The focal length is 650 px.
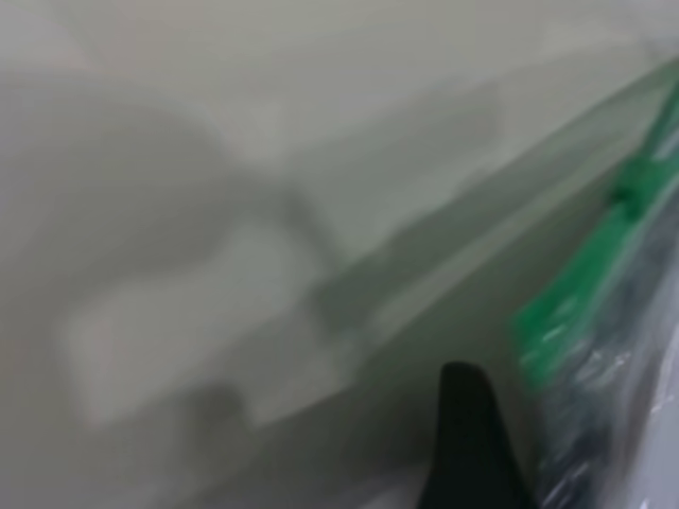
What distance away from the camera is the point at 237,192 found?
0.111m

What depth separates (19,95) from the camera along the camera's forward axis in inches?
3.55

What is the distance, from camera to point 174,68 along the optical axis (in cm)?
10.4

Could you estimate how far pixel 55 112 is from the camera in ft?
0.305

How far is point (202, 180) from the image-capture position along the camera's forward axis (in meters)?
0.107

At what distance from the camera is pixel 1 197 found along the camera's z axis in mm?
89

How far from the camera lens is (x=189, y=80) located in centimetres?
10.5
